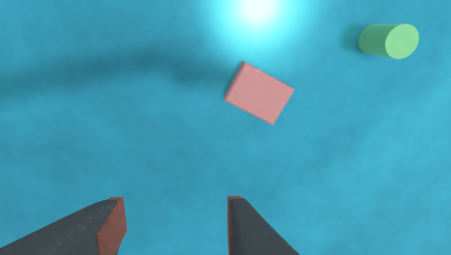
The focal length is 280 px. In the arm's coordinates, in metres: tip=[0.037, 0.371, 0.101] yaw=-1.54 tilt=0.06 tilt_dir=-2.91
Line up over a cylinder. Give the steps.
Cylinder: at (389, 40)
Going straight down, the gripper lands at: (197, 113)
Gap right in the picture ≈ 0.138 m
Gap up in the picture ≈ 0.065 m
Picture right, in the arm's axes = (cos(yaw), sin(yaw)) = (cos(-1.54), sin(-1.54)) = (0.031, -1.000)
Picture up, in the arm's axes = (-sin(yaw), cos(yaw)) = (1.000, 0.031)
Move = gap right × picture right + gap up × picture up = 0.138 × (0.031, -1.000) + 0.065 × (1.000, 0.031) = (0.069, -0.136) m
Target = tip + move = (0.037, 0.371) + (0.069, -0.136) = (0.106, 0.235) m
Distance to move = √(0.069² + (-0.136)²) = 0.153 m
Lined up before the move (within 0.02 m)? 0.153 ≥ 0.02, so no
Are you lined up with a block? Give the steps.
Block: at (258, 93)
Going straight down, the gripper lands at: (197, 113)
Gap right in the picture ≈ 0.051 m
Gap up in the picture ≈ 0.022 m
Picture right, in the arm's axes = (cos(yaw), sin(yaw)) = (cos(-1.54), sin(-1.54)) = (0.031, -1.000)
Picture up, in the arm's axes = (-sin(yaw), cos(yaw)) = (1.000, 0.031)
Move = gap right × picture right + gap up × picture up = 0.051 × (0.031, -1.000) + 0.022 × (1.000, 0.031) = (0.024, -0.050) m
Target = tip + move = (0.037, 0.371) + (0.024, -0.050) = (0.061, 0.321) m
Distance to move = √(0.024² + (-0.050)²) = 0.055 m
Lined up (within 0.02 m)? 0.055 ≥ 0.02, so no
